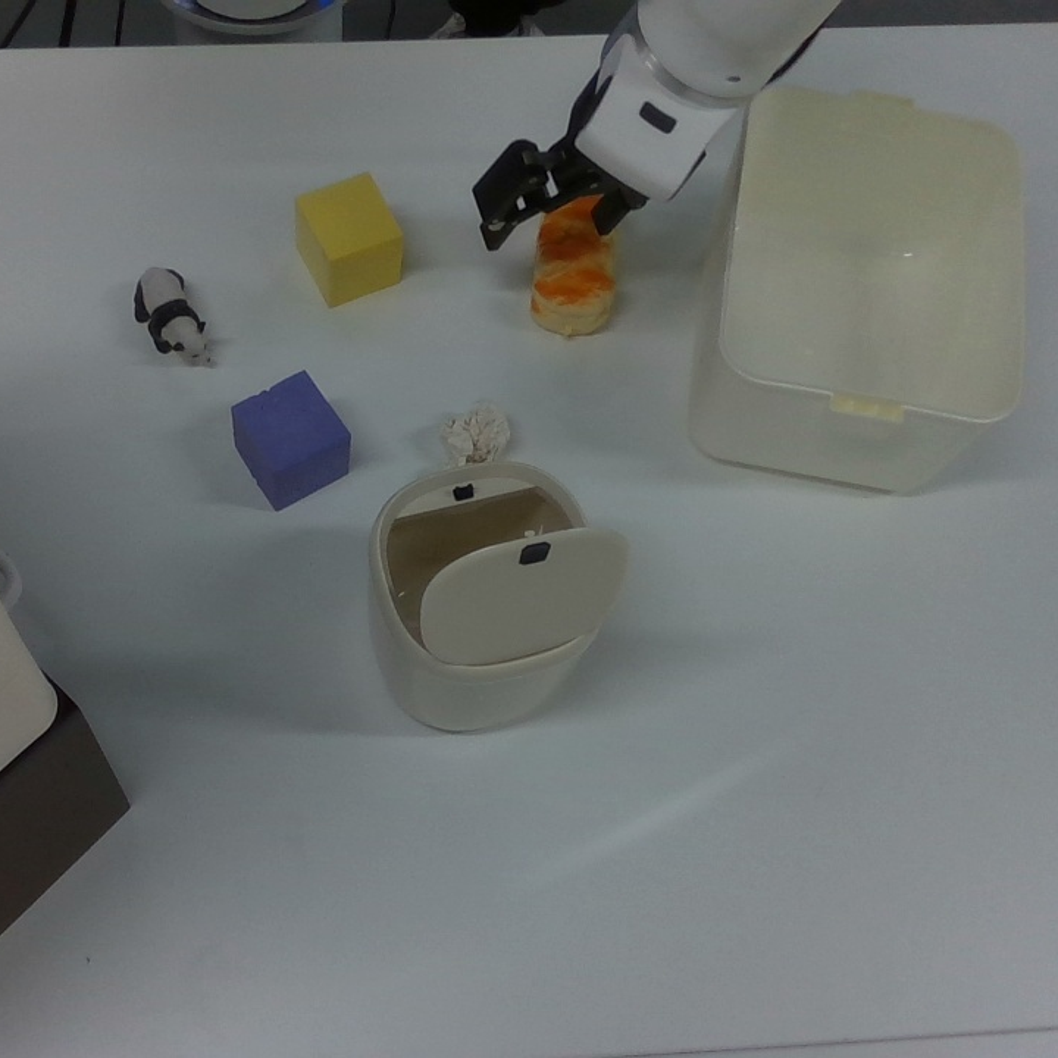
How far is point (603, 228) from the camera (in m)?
0.95
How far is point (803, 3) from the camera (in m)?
0.66
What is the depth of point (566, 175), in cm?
84.1
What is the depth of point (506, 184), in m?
0.84
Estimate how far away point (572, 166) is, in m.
0.83
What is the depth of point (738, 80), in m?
0.72
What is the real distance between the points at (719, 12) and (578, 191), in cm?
18.2
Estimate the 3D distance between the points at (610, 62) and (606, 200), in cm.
18.7
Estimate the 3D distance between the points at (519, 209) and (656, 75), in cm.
15.6
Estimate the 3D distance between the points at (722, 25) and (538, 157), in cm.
16.3
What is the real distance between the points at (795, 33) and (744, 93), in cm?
5.4
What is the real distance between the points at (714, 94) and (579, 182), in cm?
13.3
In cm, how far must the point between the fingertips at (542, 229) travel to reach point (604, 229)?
4.7
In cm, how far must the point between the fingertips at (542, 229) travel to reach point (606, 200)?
5.0
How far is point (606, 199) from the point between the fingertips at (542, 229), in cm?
5.0
